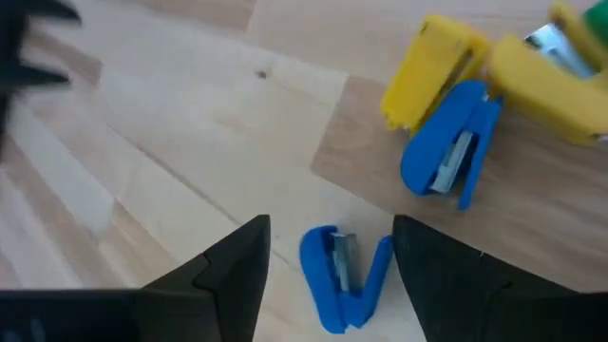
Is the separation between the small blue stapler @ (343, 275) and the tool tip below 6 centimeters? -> yes
